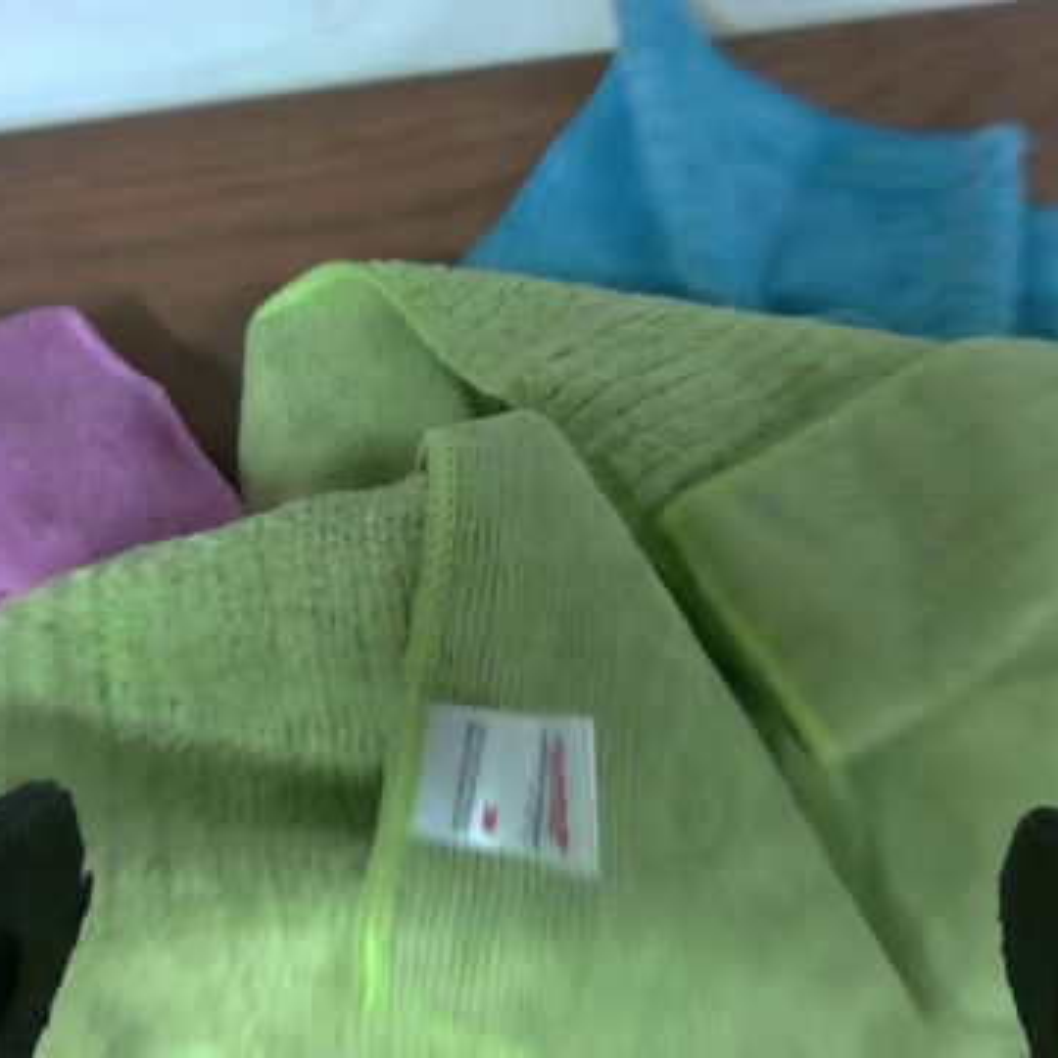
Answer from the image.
(1) What's the actual width across the white tag (millimetres)? Digits only.
Solution: 27
(2) Which of these is closer to the viewer: the white tag or the smaller purple cloth?
Solution: white tag
(3) Determine the distance from the white tag located at (509, 762) to the smaller purple cloth located at (1, 459). Give it in millimetres. Digits only.
Solution: 135
